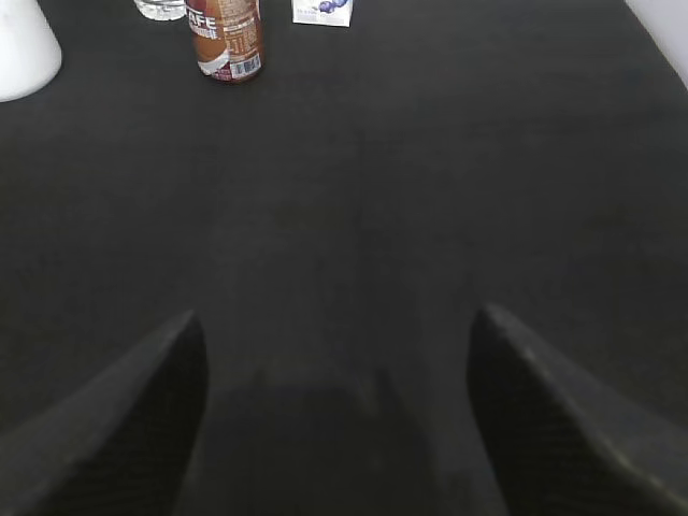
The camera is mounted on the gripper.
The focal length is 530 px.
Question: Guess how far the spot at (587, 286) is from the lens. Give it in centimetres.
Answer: 28.0cm.

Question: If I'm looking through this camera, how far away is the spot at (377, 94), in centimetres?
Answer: 37.6cm.

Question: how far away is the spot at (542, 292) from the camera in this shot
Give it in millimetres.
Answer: 277mm.

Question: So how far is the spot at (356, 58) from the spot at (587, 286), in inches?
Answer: 9.3in.

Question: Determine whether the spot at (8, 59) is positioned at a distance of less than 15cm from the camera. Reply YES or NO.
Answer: NO.

